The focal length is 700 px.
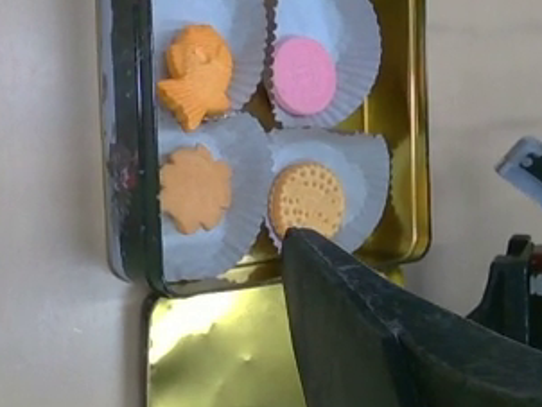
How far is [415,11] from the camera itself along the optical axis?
1.306ft

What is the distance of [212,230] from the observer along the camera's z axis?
36.4 cm

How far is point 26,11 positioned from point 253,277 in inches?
7.11

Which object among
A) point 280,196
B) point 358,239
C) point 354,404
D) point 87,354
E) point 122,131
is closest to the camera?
point 354,404

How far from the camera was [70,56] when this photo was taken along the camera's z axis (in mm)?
331

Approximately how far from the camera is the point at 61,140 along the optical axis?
33.2 cm

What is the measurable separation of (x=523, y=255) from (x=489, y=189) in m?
0.13

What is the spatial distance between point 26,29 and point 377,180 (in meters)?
0.22

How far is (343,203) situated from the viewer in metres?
0.41

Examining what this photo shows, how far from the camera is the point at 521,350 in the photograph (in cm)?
9.1

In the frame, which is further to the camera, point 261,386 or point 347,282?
point 261,386

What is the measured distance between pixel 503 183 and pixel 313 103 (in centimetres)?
19.1

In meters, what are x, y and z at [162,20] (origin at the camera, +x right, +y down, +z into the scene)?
(-0.055, -0.093, 0.349)

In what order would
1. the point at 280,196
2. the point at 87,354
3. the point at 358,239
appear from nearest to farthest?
the point at 87,354
the point at 280,196
the point at 358,239

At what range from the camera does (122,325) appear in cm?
35.8

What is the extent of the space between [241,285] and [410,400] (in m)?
0.27

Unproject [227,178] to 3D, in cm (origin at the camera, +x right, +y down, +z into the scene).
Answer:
(-2.3, -1.3, 36.5)

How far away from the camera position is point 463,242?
504 millimetres

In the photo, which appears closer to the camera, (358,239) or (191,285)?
(191,285)

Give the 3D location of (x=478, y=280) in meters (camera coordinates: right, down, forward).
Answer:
(0.140, 0.052, 0.515)

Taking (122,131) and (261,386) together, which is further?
(261,386)

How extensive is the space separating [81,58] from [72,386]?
0.16 metres

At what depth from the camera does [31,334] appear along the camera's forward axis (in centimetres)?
32.9
